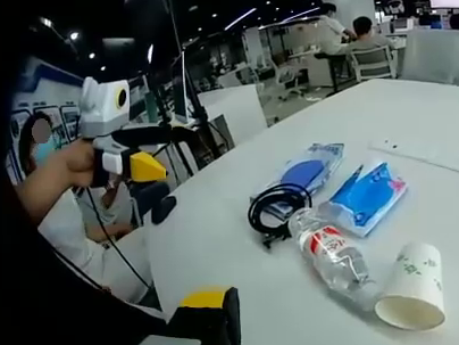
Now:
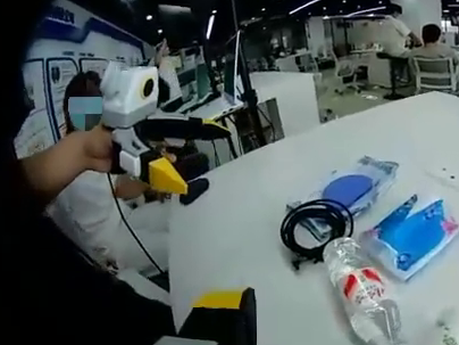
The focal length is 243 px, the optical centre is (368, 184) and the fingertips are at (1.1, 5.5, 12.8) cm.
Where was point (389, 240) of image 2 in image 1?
[343, 202]
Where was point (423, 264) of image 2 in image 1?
[378, 219]
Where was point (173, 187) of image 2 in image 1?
[155, 174]
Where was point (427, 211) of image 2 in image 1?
[374, 174]
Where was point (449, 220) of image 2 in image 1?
[396, 180]
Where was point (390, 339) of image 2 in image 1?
[359, 283]
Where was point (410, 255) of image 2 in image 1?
[365, 213]
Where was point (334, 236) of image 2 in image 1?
[295, 210]
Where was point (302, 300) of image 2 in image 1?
[277, 272]
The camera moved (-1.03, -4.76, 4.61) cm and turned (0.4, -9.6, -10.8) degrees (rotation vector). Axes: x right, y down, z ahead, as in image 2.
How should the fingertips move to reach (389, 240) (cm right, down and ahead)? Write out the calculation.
Match in image 1: (343, 202)
Lens distortion: small
Corrected for the turn = (343, 202) rotated by (-0.4, 9.6, 10.8) degrees = (381, 202)
Parallax in y = 202 − 240 = -38 px
Pixels from centre = 202 − 184 = 18 px
Depth = (focal length × move down − pixels from centre × move ahead) / parallax = (243 × (-4.76) − 18 × 4.61) / (-38) = (-1156.68 − 82.98) / (-38) = -1239.66 / (-38) = 32.6 cm
Right of the camera ≈ 2.9 cm
Down from the camera ≈ 7.7 cm
Offset = (right, down, depth) − fingertips = (2.9, 7.7, 32.6) − (1.1, 5.5, 12.8) = (1.8, 2.2, 19.8) cm
Is that point where the fingertips would close? no
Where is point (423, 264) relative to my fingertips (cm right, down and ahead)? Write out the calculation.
Match in image 1: (378, 219)
Lens distortion: too large to triangulate
Estimated depth ≈ 32.1 cm
Right of the camera ≈ 7.7 cm
Down from the camera ≈ 11.3 cm
Offset = (right, down, depth) − fingertips = (7.7, 11.3, 32.1) − (1.1, 5.5, 12.8) = (6.6, 5.8, 19.3) cm
Is that point where the fingertips would close? no
